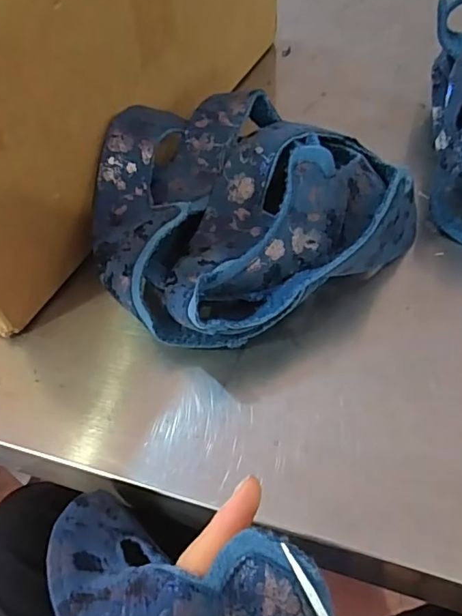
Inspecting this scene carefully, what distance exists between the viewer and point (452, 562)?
26.9 cm

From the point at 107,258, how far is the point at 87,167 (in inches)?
3.04

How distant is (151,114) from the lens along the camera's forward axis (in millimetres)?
405

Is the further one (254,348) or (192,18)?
(192,18)

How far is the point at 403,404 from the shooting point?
326mm

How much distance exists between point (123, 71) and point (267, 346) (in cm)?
23.0

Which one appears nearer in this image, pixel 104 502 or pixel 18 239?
pixel 104 502

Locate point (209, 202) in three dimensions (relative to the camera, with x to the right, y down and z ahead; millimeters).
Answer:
(-18, -85, 416)

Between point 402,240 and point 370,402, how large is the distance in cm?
13.6

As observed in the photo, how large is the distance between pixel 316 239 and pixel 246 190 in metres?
0.089

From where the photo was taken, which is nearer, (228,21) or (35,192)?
(35,192)

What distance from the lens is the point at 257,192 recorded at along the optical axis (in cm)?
41.8

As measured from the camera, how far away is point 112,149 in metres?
0.381

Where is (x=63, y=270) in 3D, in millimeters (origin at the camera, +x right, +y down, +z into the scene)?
(-131, -29, 394)

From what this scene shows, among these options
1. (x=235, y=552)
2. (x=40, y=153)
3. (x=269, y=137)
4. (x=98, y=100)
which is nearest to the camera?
(x=235, y=552)

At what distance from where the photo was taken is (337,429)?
315 millimetres

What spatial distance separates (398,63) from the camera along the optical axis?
61.3 centimetres

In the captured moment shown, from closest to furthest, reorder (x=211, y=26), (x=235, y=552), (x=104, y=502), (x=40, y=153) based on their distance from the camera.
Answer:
(x=235, y=552) < (x=104, y=502) < (x=40, y=153) < (x=211, y=26)

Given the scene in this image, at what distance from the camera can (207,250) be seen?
37.6 cm

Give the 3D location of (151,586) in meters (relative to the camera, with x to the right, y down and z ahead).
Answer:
(-0.030, 0.106, 0.190)

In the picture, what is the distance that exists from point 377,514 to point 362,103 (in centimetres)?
43.4

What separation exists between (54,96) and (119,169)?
7.1cm

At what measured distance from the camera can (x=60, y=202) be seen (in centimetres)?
36.4
